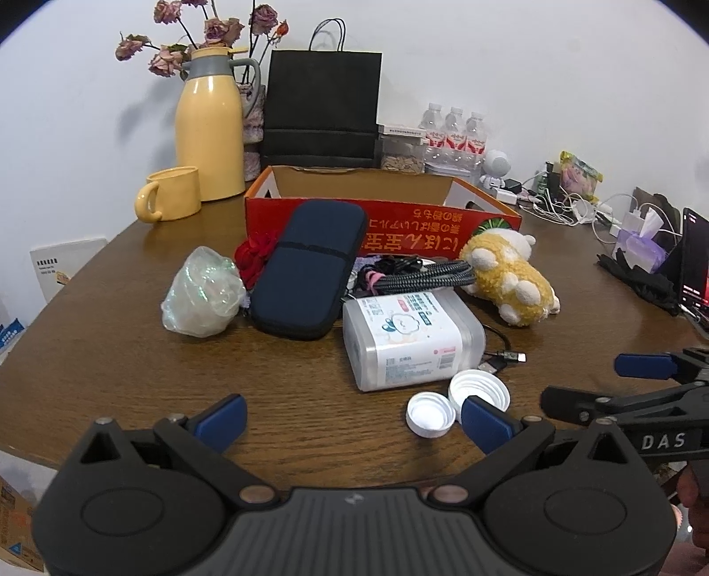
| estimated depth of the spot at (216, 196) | 55 centimeters. |
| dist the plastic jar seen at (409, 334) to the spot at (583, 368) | 18 centimeters. |
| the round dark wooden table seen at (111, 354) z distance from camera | 21 centimeters. |
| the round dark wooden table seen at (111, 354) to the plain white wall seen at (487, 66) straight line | 101 centimeters. |
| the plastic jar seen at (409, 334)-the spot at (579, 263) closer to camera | The plastic jar seen at (409, 334). |
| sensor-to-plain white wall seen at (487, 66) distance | 65 centimeters. |
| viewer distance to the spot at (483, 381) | 20 centimeters. |
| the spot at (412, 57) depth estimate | 63 centimeters. |
